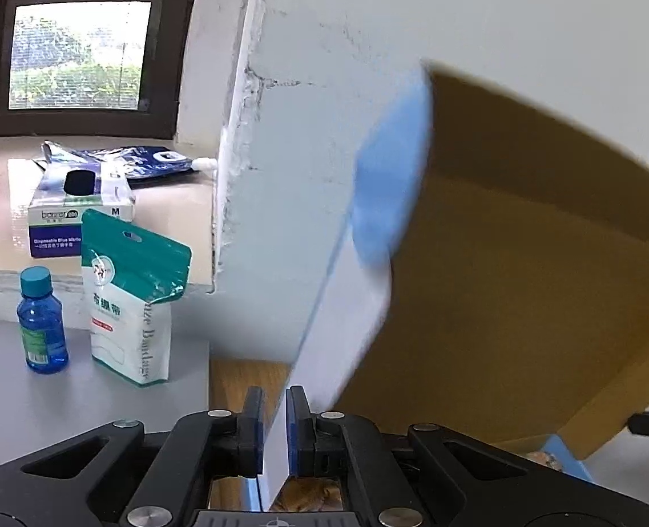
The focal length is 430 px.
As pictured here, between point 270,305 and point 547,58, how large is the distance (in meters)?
0.439

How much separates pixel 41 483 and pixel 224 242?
1.268ft

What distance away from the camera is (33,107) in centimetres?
105.6

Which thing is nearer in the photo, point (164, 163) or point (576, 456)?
point (576, 456)

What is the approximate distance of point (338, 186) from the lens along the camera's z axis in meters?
0.429

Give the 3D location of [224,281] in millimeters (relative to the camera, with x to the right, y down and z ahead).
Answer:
(-107, 19, 450)

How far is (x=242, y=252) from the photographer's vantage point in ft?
1.447

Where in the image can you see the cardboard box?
(538, 259)

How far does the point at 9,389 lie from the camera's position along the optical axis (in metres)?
0.299

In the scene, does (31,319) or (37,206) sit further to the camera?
(37,206)

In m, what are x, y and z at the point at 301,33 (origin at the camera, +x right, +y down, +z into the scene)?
(-0.016, -0.213, 0.355)

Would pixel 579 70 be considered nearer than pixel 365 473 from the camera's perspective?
No

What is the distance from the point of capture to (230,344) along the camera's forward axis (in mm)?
480

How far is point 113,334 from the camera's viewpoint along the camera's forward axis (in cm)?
34.5

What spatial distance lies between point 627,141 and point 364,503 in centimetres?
63.4

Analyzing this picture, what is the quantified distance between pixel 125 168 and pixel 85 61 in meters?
0.605

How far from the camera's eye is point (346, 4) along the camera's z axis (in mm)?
349

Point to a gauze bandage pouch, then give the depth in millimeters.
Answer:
(130, 300), 324 millimeters

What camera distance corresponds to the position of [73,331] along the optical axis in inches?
15.55
